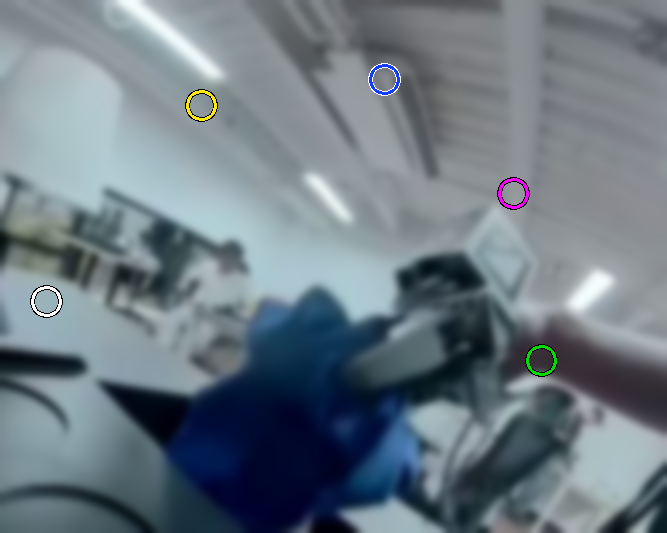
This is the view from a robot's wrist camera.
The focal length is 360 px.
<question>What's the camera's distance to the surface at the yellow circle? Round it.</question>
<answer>about 3.4 m</answer>
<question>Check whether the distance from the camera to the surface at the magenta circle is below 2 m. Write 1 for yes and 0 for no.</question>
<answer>0</answer>
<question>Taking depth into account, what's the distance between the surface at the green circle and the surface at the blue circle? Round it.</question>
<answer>about 2.6 m</answer>
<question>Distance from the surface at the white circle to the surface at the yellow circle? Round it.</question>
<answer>about 3.4 m</answer>
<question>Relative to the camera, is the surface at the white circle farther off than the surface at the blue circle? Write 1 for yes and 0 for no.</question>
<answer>0</answer>
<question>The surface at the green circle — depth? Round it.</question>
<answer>about 0.3 m</answer>
